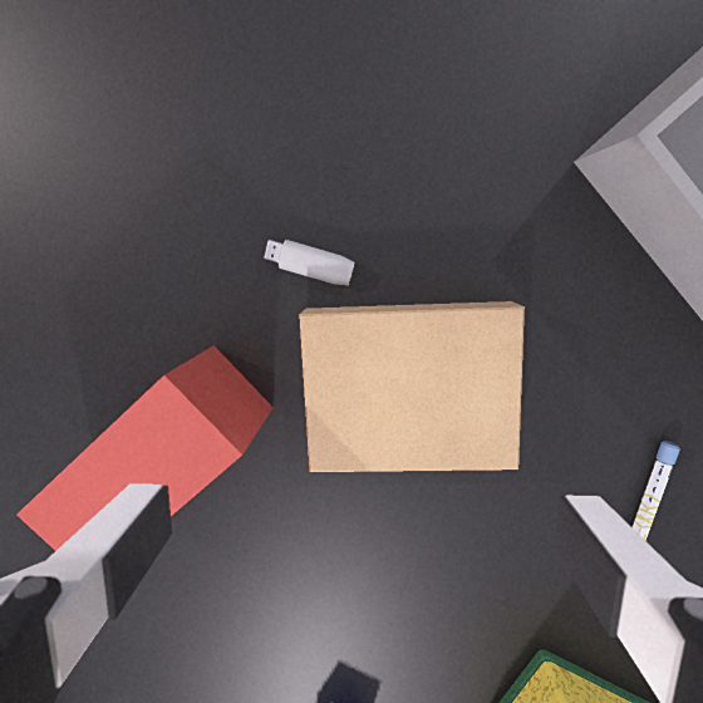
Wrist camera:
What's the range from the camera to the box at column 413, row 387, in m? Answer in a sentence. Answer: From the viewpoint of this photo, the box at column 413, row 387 is 0.196 m away.
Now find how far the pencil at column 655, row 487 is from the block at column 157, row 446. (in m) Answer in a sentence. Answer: The distance from the block at column 157, row 446 to the pencil at column 655, row 487 is 0.212 m.
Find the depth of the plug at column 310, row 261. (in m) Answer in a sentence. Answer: The camera sees the plug at column 310, row 261 at a depth of 0.199 m.
